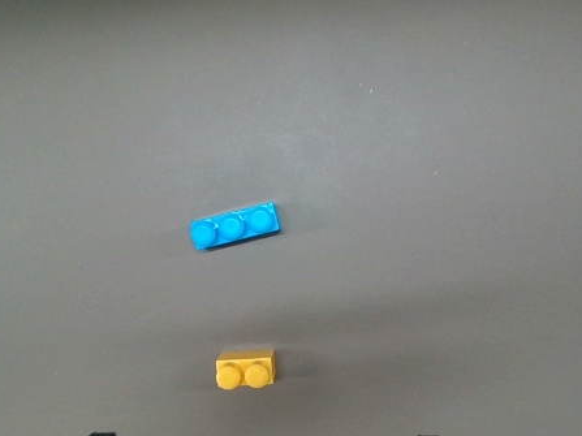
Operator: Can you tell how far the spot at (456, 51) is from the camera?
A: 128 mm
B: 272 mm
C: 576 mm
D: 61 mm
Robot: C: 576 mm
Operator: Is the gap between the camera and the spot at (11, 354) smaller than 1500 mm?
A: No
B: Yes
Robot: B: Yes
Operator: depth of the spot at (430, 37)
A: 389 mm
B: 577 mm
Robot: B: 577 mm
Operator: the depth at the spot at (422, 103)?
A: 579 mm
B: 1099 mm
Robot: A: 579 mm
